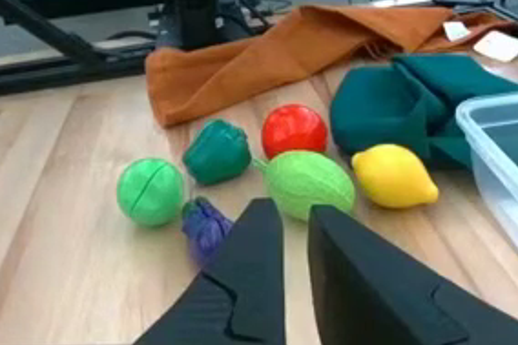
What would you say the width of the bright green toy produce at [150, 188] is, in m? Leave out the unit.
0.047
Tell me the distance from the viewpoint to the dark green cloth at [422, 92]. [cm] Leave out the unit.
45.6
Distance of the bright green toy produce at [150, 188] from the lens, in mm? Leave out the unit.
419
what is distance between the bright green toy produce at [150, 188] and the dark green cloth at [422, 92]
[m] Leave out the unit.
0.220
